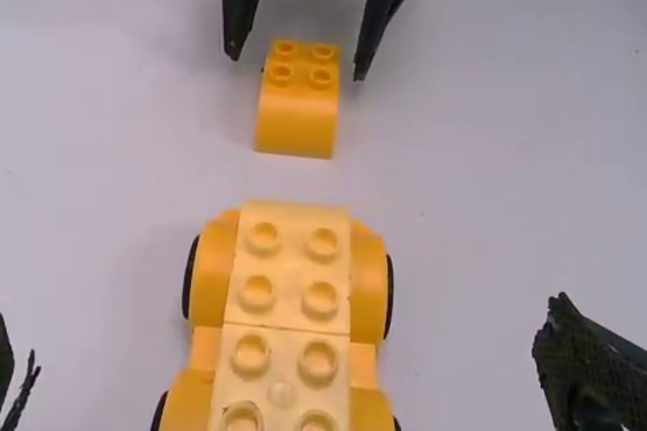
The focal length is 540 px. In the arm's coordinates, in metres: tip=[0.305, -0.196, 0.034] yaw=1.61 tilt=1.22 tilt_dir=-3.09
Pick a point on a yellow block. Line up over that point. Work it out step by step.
Yellow block: pixel (299, 94)
Spot straight below the gripper: (272, 404)
Gap right in the image ≈ 0.013 m
Gap up in the image ≈ 0.122 m
Image right, in the arm's axes = (cos(yaw), sin(yaw)) = (cos(1.61), sin(1.61)) = (-0.039, 0.999)
Image up, in the arm's axes = (-sin(yaw), cos(yaw)) = (-0.999, -0.039)
Move = gap right * image right + gap up * image up = 0.013 * (-0.039, 0.999) + 0.122 * (-0.999, -0.039) = (-0.122, 0.008) m
New position = tip + move = (0.305, -0.196) + (-0.122, 0.008) = (0.183, -0.188) m
Length of the move = sqrt((-0.122)^2 + 0.008^2) = 0.122 m
Lined up before the move (within 0.02 m)? 0.122 >= 0.02, so no
